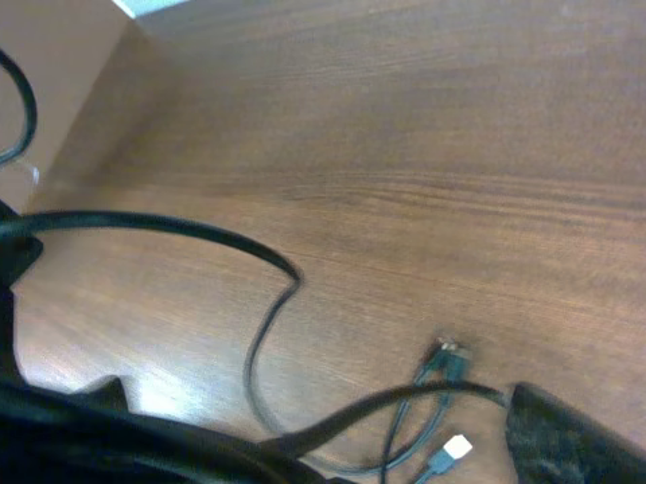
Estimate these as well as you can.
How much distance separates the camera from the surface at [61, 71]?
~88.0 centimetres

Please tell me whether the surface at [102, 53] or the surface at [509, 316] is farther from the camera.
The surface at [102, 53]

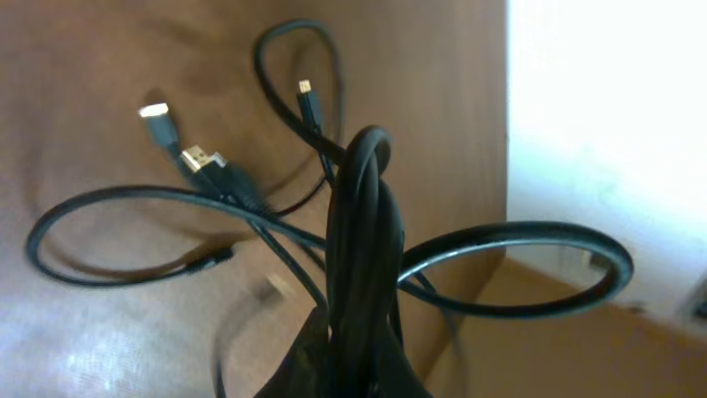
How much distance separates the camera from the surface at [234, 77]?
~26.3 centimetres

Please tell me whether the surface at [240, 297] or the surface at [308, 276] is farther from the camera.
The surface at [308, 276]

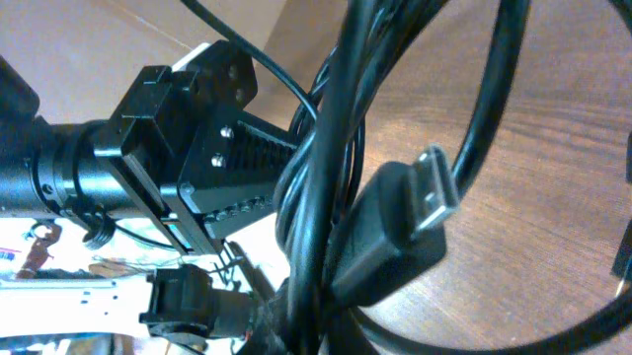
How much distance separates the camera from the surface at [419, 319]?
~30.4 centimetres

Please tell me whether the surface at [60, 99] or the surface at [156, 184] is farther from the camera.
The surface at [60, 99]

